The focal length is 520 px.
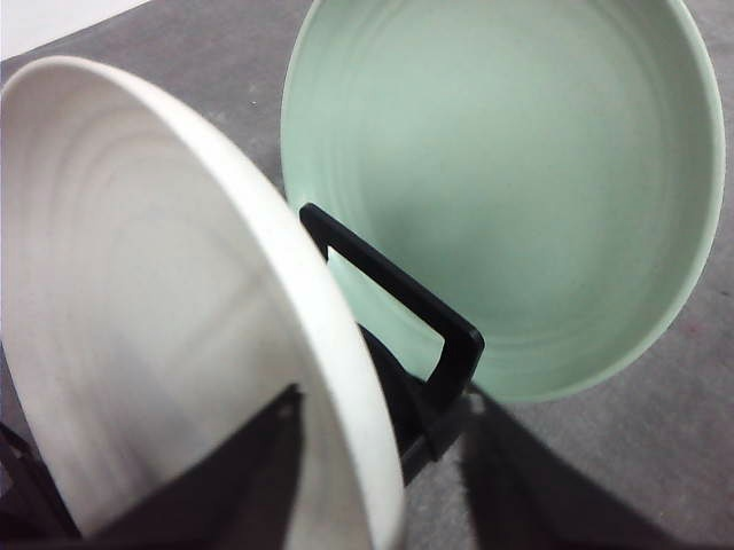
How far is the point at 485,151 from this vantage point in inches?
9.28

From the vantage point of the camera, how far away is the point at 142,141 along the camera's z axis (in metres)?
0.148

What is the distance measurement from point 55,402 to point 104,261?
8.2 centimetres

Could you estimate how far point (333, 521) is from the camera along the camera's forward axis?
0.439 feet

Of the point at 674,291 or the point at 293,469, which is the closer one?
the point at 293,469

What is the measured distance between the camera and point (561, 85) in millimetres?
207

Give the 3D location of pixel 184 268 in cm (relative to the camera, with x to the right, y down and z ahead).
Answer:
(-6.0, -0.2, 16.0)

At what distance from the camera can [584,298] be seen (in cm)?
21.6

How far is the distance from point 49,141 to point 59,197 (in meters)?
0.028

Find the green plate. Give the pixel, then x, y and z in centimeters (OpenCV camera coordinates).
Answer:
(505,182), at (5.5, -4.1, 23.4)

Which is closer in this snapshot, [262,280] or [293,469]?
[293,469]

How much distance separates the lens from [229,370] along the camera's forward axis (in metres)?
0.155

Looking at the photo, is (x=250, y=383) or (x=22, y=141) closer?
(x=250, y=383)

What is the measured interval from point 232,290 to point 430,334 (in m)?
0.131

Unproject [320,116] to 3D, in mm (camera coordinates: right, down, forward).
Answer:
(-33, -84, 278)

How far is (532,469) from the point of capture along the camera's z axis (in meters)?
0.088

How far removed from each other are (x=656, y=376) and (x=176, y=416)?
24.2cm

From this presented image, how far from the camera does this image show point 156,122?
0.138 meters
